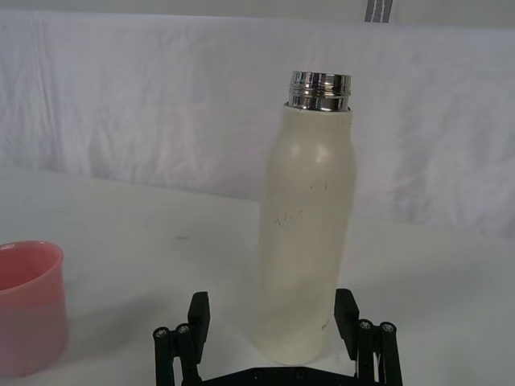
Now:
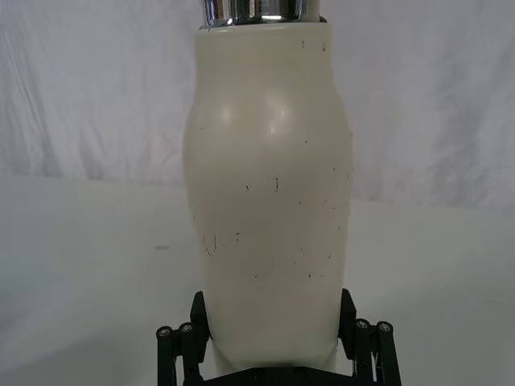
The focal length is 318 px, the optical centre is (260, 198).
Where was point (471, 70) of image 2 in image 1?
[423, 122]
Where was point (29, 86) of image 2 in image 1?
[49, 89]
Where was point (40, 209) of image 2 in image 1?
[61, 200]
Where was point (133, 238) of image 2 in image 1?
[155, 230]
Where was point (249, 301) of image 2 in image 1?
[301, 250]
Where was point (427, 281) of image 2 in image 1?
[385, 272]
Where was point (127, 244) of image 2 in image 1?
[151, 234]
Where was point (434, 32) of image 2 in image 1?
[399, 91]
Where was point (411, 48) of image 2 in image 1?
[382, 100]
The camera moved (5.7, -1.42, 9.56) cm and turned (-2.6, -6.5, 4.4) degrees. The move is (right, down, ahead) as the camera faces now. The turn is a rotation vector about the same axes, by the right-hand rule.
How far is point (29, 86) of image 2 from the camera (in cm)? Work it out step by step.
In image 1: (49, 89)
Lens distortion: small
Without the rotation = (49, 89) rotated by (2.6, 6.5, -4.4) degrees = (87, 95)
Shift in x = 87 - 29 = 58 px
Pixels from centre = 87 - 260 = -173 px
Depth = (focal length * move right - pixels from centre * move ahead) / shift = (318 * 5.7 - (-173) * 9.56) / 58 = (1812.6 - (-1653.88)) / 58 = 3466.48 / 58 = 59.8 cm
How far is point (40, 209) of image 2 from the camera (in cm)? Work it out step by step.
In image 1: (61, 200)
Lens distortion: small
Without the rotation = (61, 200) rotated by (2.6, 6.5, -4.4) degrees = (108, 199)
Shift in x = 108 - 40 = 68 px
Pixels from centre = 108 - 260 = -152 px
Depth = (focal length * move right - pixels from centre * move ahead) / shift = (318 * 5.7 - (-152) * 9.56) / 68 = (1812.6 - (-1453.12)) / 68 = 3265.72 / 68 = 48.0 cm
